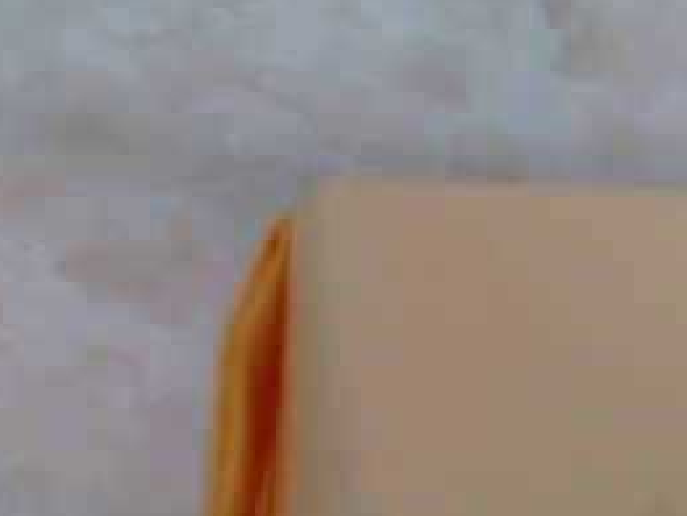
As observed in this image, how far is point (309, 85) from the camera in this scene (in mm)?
279

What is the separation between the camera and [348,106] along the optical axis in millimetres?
277

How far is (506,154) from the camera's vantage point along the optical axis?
0.275 metres

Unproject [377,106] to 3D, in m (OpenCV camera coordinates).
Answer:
(0.009, -0.040, 0.278)

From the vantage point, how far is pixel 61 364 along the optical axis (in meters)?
0.222

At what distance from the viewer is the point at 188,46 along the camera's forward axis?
0.281 m

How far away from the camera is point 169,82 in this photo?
272mm

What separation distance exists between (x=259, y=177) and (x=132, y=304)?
0.158 feet

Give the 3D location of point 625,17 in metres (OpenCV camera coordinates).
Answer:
(0.082, -0.070, 0.312)

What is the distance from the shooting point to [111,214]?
24.6 cm

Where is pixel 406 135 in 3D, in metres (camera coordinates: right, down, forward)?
(0.016, -0.032, 0.274)

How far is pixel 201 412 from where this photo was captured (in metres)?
0.219

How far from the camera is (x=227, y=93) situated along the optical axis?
10.75 inches
